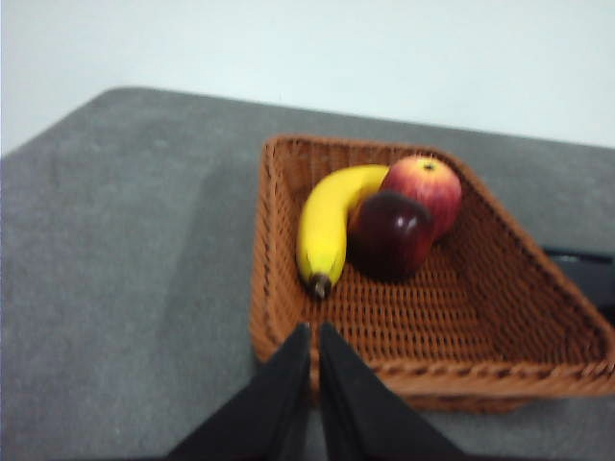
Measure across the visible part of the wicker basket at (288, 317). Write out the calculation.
Physical size ≈ 19.5 cm
Edges: (254, 263), (577, 289)
Size in pixels = √((577 − 254)² + (289 − 263)²) = 324 px
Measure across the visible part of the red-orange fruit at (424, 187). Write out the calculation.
Physical size ≈ 6.7 cm
Edges: (397, 161), (455, 217)
Size in pixels = √((455 − 397)² + (217 − 161)²) = 81 px
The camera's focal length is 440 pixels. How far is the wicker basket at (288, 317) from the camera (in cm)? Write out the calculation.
Distance from the camera = focal length × physical size ÷ size in pixels = 440 × 19.5 ÷ 324 = 26.5 cm
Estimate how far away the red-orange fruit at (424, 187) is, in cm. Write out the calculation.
Distance from the camera = focal length × physical size ÷ size in pixels = 440 × 6.7 ÷ 81 = 36.4 cm
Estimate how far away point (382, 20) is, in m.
0.642
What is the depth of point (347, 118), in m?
0.704
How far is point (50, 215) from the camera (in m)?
0.366
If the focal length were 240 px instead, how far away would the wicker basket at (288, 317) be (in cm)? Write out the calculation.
Distance from the camera = focal length × physical size ÷ size in pixels = 240 × 19.5 ÷ 324 = 14.4 cm
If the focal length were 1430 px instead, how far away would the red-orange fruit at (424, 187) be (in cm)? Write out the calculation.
Distance from the camera = focal length × physical size ÷ size in pixels = 1430 × 6.7 ÷ 81 = 118.3 cm
